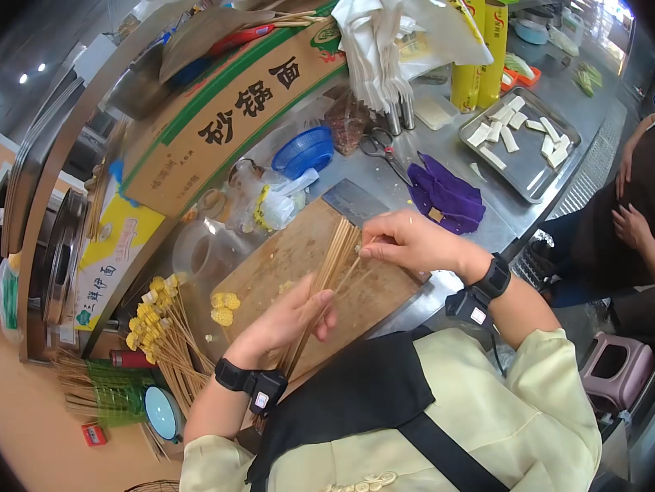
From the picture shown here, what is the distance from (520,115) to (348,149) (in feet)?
1.90

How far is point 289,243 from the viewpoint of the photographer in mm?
623

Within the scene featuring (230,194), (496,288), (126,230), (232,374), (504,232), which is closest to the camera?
(496,288)

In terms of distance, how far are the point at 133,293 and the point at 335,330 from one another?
0.97 metres

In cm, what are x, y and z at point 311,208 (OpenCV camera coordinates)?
(-3.9, -9.5, 62.9)

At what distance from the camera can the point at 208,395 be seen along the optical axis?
0.26m

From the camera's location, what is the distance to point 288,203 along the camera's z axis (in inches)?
24.79

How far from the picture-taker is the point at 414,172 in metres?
0.59

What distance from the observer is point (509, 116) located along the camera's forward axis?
0.55 meters

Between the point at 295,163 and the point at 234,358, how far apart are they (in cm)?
46.6

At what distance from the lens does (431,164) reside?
0.58 meters

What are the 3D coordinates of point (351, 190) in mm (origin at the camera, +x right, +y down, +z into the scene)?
(59, -137, 615)

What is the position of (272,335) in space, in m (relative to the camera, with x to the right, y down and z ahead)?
(-0.063, 0.102, 0.272)

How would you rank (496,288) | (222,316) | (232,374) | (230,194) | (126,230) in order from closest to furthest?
(496,288) → (232,374) → (126,230) → (222,316) → (230,194)

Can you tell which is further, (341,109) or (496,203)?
(341,109)

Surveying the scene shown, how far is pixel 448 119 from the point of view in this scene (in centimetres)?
62.0

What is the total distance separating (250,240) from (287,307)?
468 millimetres

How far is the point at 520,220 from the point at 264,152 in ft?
2.35

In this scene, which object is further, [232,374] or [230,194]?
[230,194]

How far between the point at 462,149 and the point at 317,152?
0.39 meters

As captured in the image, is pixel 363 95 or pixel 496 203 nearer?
pixel 363 95

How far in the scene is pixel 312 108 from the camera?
618 millimetres

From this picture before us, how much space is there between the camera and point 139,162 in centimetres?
28.9
